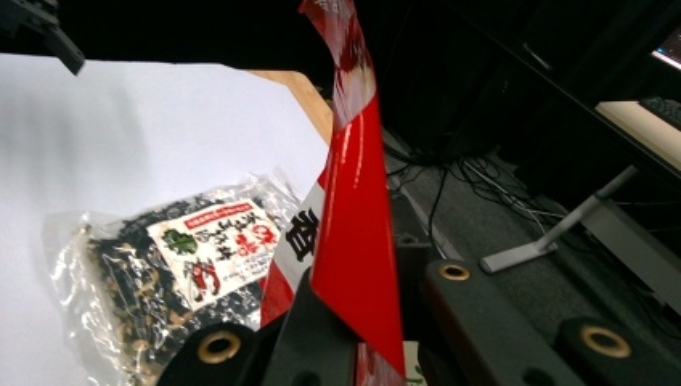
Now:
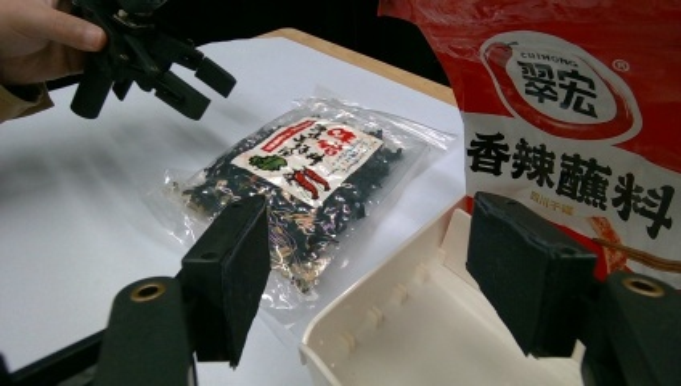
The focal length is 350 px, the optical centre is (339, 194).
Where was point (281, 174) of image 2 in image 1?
[183, 261]
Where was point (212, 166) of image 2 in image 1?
[133, 220]
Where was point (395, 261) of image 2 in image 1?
out of view
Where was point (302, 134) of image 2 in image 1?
[230, 219]
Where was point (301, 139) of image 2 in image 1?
[225, 225]
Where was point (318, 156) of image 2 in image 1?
[229, 253]
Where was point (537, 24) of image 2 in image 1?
hidden
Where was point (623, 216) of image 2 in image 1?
out of view
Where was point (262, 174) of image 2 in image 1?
[166, 254]
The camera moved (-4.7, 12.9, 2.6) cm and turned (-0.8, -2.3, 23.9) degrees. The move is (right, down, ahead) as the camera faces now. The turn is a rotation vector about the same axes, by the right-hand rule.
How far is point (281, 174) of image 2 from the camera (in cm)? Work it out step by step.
In image 1: (183, 261)
Lens distortion: small
With the camera's turn undone = (183, 261) rotated by (0.8, 2.3, -23.9) degrees = (238, 309)
Parallax in y = 309 - 174 = 135 px
Pixels from centre = 309 - 194 = 115 px
Depth = (focal length * move down - pixels from centre * move ahead) / parallax = (350 * 12.9 - 115 * 2.6) / 135 = (4515 - 299) / 135 = 4216 / 135 = 31.2 cm
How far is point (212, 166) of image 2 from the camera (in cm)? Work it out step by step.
In image 1: (133, 220)
Lens distortion: small
With the camera's turn undone = (133, 220) rotated by (0.8, 2.3, -23.9) degrees = (178, 291)
Parallax in y = 291 - 166 = 125 px
Pixels from centre = 291 - 194 = 97 px
Depth = (focal length * move down - pixels from centre * move ahead) / parallax = (350 * 12.9 - 97 * 2.6) / 125 = (4515 - 252.2) / 125 = 4262.8 / 125 = 34.1 cm
